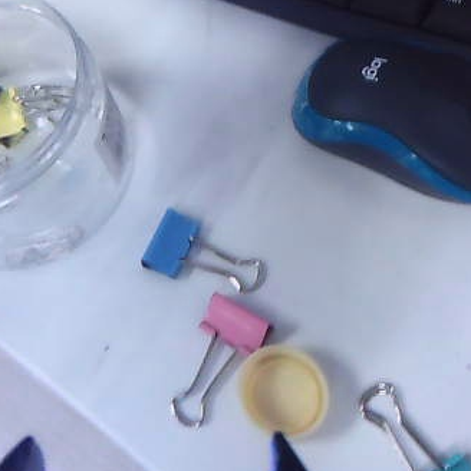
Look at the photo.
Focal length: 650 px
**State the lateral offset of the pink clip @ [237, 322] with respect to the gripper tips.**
Roughly 1.3 cm right for the pink clip @ [237, 322].

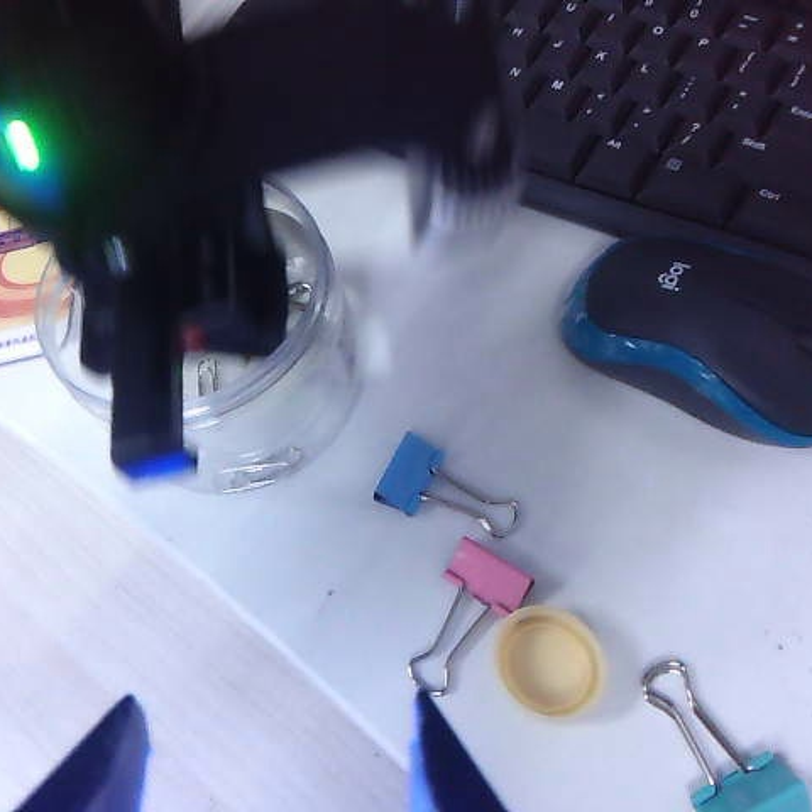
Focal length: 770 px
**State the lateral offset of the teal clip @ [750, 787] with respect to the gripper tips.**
Roughly 11.5 cm right for the teal clip @ [750, 787].

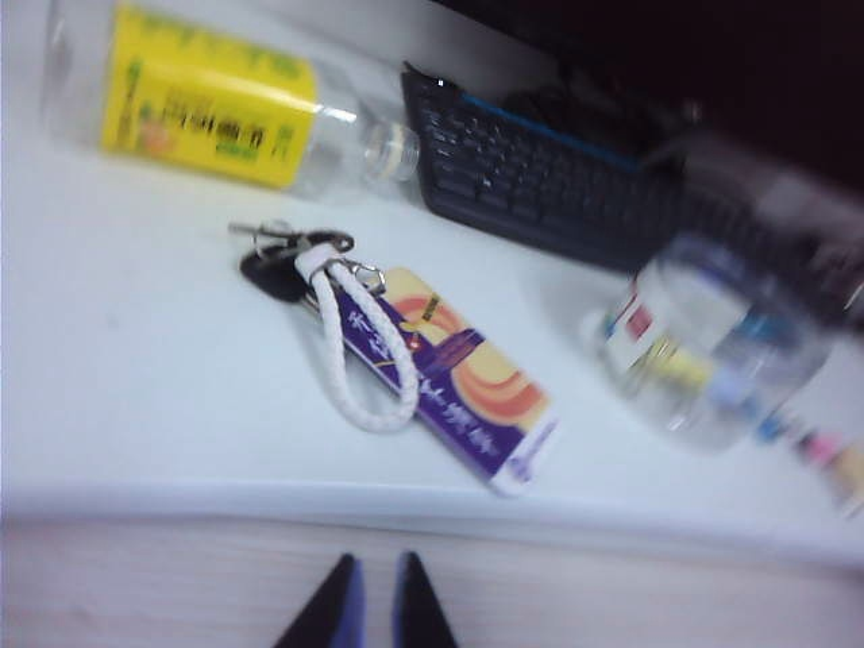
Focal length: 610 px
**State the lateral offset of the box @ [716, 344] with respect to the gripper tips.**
Roughly 14.0 cm right for the box @ [716, 344].

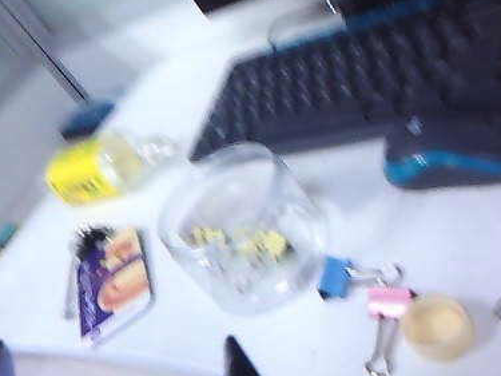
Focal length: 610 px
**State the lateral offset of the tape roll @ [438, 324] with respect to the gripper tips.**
Roughly 14.0 cm right for the tape roll @ [438, 324].

